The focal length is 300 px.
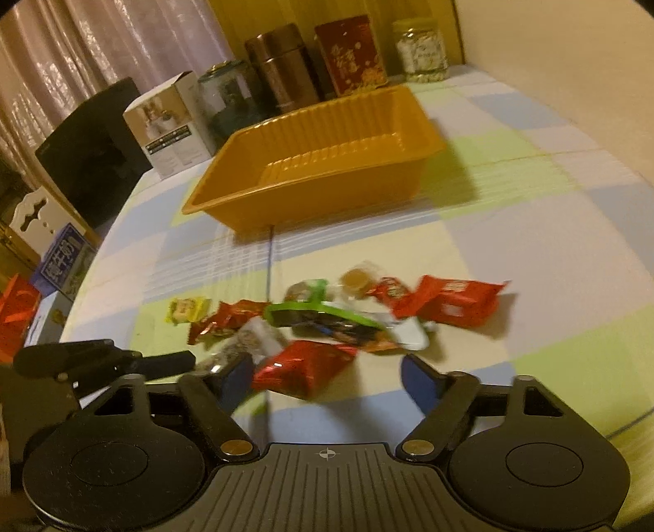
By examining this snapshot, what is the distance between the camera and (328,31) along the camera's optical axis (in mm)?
453

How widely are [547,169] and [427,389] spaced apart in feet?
1.02

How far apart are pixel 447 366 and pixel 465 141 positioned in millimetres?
298

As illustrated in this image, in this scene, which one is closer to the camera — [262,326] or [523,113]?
[262,326]

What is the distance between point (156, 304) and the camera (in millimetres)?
314

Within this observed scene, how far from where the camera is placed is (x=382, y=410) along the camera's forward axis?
171mm

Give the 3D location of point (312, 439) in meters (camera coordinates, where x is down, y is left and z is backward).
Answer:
(0.107, 0.009, -0.171)

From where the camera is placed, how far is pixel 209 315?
0.917 ft

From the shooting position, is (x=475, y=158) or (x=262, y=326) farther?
(x=475, y=158)

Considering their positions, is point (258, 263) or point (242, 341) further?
point (258, 263)

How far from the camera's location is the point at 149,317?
0.990ft

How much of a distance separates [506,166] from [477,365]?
23.7 cm

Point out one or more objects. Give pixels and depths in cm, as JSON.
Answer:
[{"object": "empty orange tray", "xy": [327, 196], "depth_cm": 29.7}, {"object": "shiny red packet", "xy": [303, 365], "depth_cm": 16.6}]

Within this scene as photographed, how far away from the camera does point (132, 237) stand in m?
0.46

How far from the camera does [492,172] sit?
0.954 feet

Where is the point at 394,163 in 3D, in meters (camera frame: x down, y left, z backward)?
(-0.088, -0.057, -0.251)

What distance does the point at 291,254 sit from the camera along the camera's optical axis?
0.972ft

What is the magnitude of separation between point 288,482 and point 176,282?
12.99 inches
